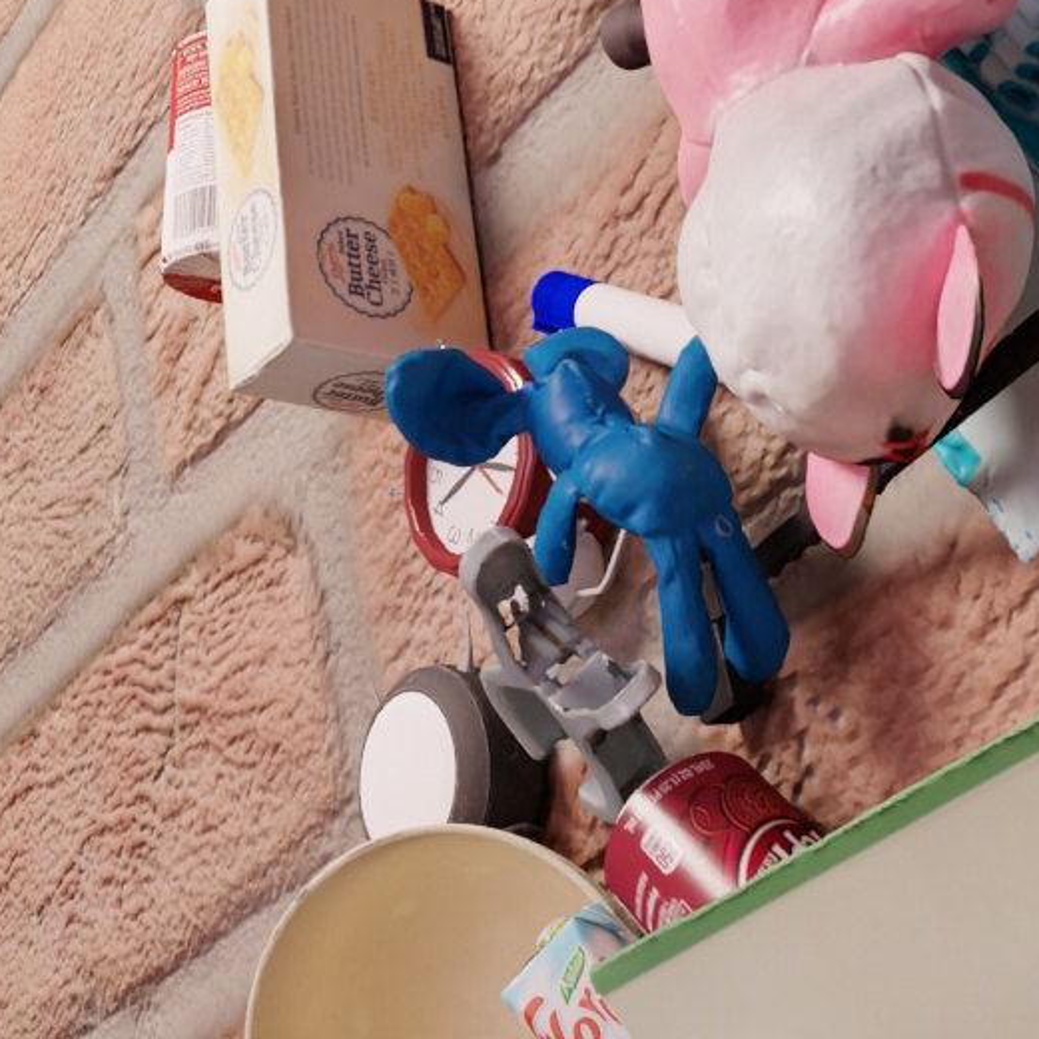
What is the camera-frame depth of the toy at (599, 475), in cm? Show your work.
Opposite edges: (436, 347), (765, 682)
Real size parallel to the image plane ~ 15.9 cm
Size in pixels = sqrt((765 - 436)**2 + (682 - 347)**2) = 470 px
Focal length ~ 1830 px
Depth = focal length * real size / size in pixels = 1830 * 15.9 / 470 = 61.9 cm
